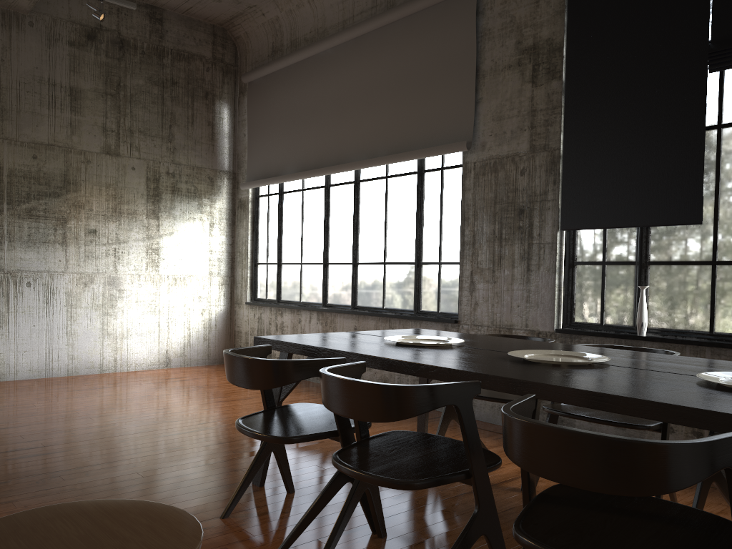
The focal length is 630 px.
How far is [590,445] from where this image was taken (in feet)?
5.94

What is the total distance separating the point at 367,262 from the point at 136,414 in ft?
10.5

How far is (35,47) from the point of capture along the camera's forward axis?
8.12 metres

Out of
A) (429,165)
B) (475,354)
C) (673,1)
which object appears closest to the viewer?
(475,354)

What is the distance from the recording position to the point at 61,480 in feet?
14.0

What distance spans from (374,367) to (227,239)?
7.11 meters

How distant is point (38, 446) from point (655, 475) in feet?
15.9

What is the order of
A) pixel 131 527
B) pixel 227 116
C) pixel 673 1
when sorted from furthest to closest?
1. pixel 227 116
2. pixel 673 1
3. pixel 131 527

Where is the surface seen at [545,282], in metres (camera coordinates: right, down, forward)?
(1.65, -0.12, 5.85)

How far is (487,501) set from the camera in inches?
108

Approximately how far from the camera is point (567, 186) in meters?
5.70

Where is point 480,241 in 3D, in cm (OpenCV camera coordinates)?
(115, -54, 641)

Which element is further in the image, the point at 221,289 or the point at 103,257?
the point at 221,289

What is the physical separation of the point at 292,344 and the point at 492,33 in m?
4.10

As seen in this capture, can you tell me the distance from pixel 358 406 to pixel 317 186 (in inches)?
249

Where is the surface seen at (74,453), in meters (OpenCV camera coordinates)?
(-2.26, 1.23, 4.92)

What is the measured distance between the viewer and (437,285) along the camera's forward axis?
22.9 ft

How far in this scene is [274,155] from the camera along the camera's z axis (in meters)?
9.21

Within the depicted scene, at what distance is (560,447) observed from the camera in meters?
1.88

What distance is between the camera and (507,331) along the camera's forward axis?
6.16 meters

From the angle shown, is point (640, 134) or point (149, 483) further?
point (640, 134)

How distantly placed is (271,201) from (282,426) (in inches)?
252

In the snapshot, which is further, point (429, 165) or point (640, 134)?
point (429, 165)
